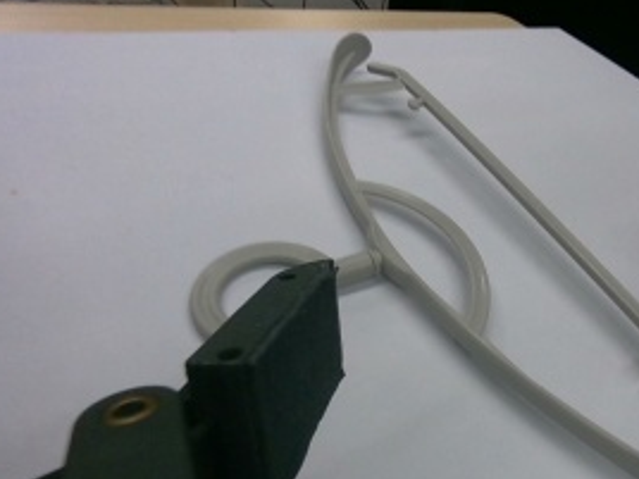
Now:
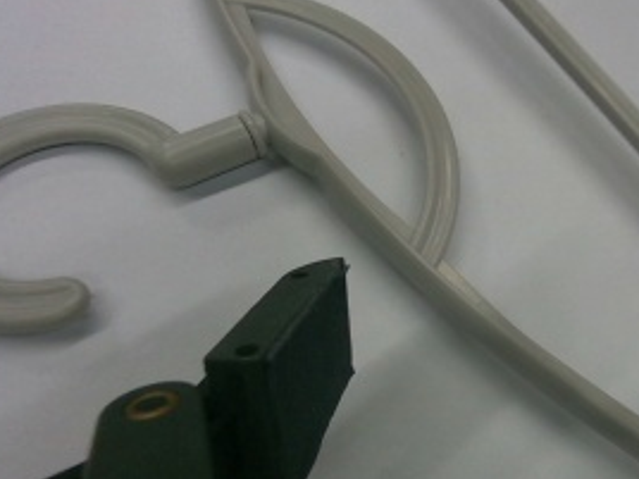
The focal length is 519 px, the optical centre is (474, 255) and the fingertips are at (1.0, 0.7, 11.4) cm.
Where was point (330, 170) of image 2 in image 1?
[416, 283]
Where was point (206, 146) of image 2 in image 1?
[348, 266]
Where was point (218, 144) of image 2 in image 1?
[355, 265]
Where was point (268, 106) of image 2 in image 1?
[381, 245]
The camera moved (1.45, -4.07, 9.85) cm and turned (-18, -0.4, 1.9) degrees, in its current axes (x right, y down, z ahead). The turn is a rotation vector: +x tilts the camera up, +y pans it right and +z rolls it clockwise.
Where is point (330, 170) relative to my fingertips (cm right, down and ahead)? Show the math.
In image 1: (416, 283)
Lens distortion: small
With the camera's turn undone = (416, 283) rotated by (18, 0.4, -1.9) degrees = (416, 119)
Disparity in x = 416 - 330 = 86 px
Pixels from centre = 416 - 474 = -58 px
Depth = (focal length * move right - pixels from centre * move ahead) / disparity = (519 * 1.45 - (-58) * 9.85) / 86 = (752.55 - (-571.3)) / 86 = 1323.85 / 86 = 15.4 cm
Right of the camera = (x - centre x) * depth / focal length = (330 - 474) * 15.4 / 519 = -4.3 cm
Down from the camera = (y - centre y) * depth / focal length = (170 - 255) * 15.4 / 519 = -2.5 cm
From the fingertips = (right, down, depth) - fingertips = (-4.3, -2.5, 15.4) - (1.0, 0.7, 11.4) = (-5.3, -3.2, 4.0) cm
Between the fingers? no
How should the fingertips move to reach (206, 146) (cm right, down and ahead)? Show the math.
In image 1: (348, 266)
Lens distortion: small
With the camera's turn undone = (348, 266) rotated by (18, 0.4, -1.9) degrees = (344, 103)
Disparity in x = 344 - 206 = 138 px
Pixels from centre = 344 - 474 = -130 px
Depth = (focal length * move right - pixels from centre * move ahead) / disparity = (519 * 1.45 - (-130) * 9.85) / 138 = (752.55 - (-1280.5)) / 138 = 2033.05 / 138 = 14.7 cm
Right of the camera = (x - centre x) * depth / focal length = (206 - 474) * 14.7 / 519 = -7.6 cm
Down from the camera = (y - centre y) * depth / focal length = (146 - 255) * 14.7 / 519 = -3.1 cm
From the fingertips = (right, down, depth) - fingertips = (-7.6, -3.1, 14.7) - (1.0, 0.7, 11.4) = (-8.6, -3.8, 3.3) cm
Between the fingers? no
